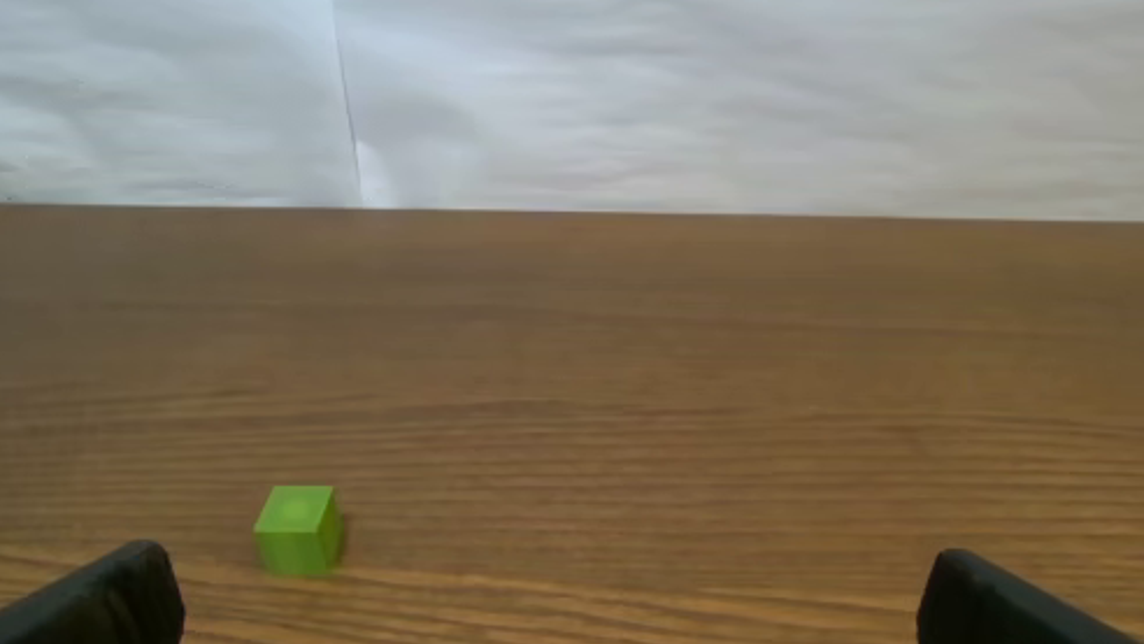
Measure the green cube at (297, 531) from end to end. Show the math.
Real span ≈ 3.5 cm
Opposite edges: (297, 487), (297, 573)
Span in the image = 573 - 487 = 86 px
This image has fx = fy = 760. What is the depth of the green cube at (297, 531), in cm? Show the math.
Distance = focal length · real span / span in the image = 760 · 3.5 / 86 = 30.9 cm
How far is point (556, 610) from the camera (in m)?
0.299
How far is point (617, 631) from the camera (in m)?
0.290
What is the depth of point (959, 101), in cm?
56.0
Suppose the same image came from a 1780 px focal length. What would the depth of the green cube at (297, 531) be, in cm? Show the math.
Distance = focal length · real span / span in the image = 1780 · 3.5 / 86 = 72.4 cm
